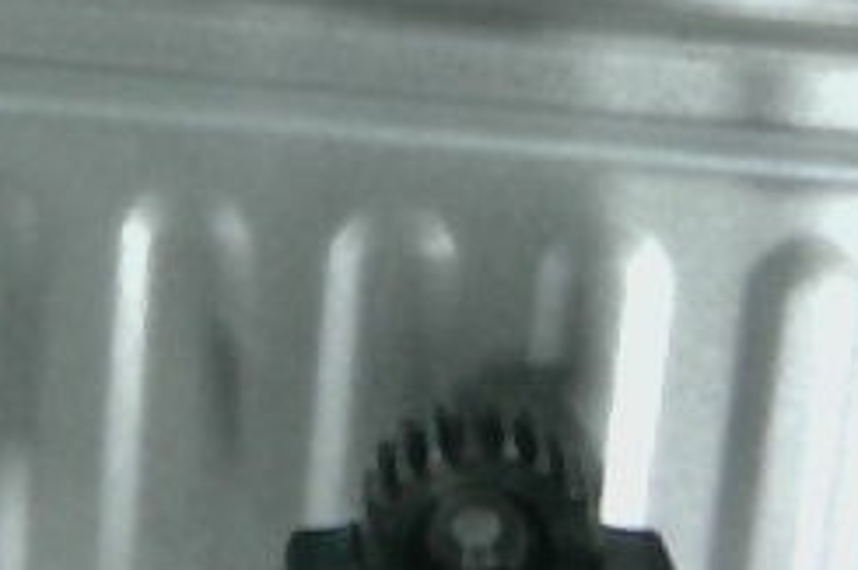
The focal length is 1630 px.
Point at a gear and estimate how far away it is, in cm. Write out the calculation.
Position in the image: (474, 494)
Edges: (362, 536), (593, 536)
Apparent span = 593 - 362 = 231 px
Real span: about 2.1 cm
Depth = focal length * real span / apparent span = 1630 * 2.1 / 231 = 14.8 cm
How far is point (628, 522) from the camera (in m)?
0.161
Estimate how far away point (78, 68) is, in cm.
15.4
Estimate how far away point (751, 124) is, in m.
0.154
